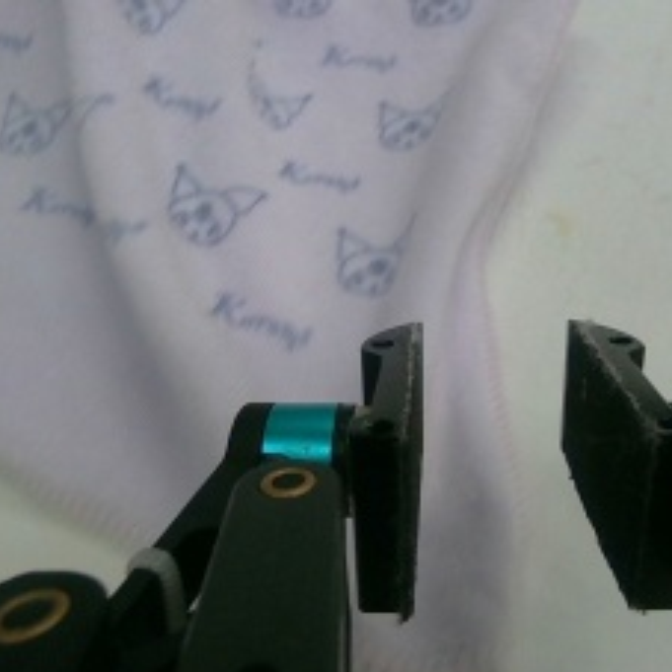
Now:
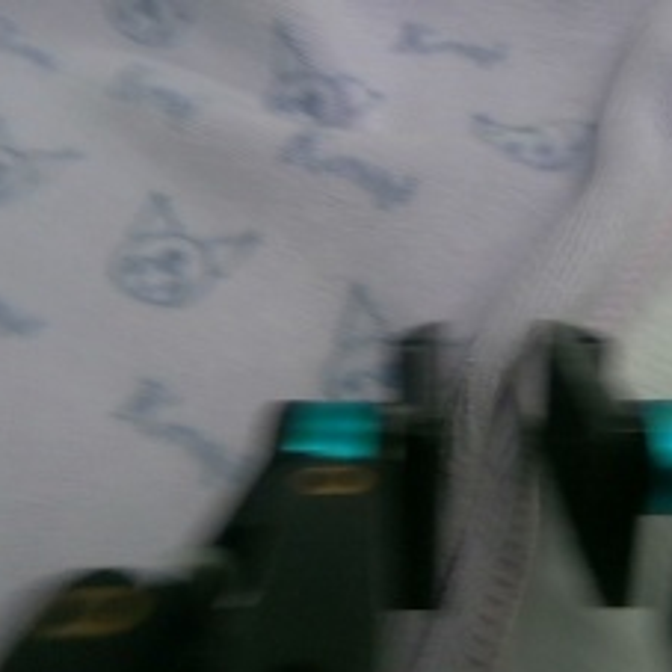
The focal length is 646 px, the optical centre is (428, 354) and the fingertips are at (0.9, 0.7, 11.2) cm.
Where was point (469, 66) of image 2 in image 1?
[370, 73]
